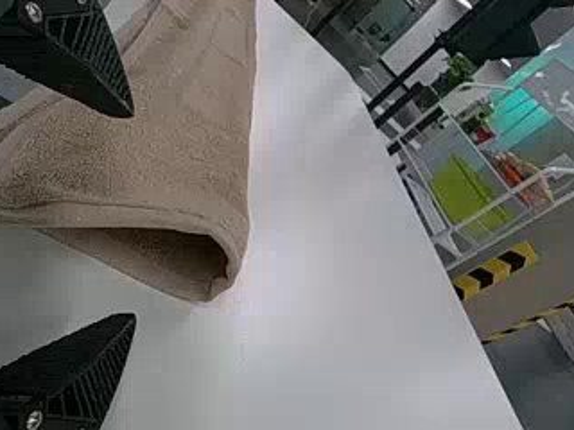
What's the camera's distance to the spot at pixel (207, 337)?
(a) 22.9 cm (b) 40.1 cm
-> a
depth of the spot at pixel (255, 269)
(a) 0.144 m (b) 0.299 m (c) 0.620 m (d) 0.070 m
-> b
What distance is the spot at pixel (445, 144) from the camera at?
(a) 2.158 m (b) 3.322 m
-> a
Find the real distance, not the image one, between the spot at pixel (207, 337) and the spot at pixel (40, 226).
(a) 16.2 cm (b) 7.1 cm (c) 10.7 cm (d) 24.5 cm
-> c
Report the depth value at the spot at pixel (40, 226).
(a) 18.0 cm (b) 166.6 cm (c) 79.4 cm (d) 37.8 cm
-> a
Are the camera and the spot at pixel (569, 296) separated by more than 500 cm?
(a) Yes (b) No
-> b
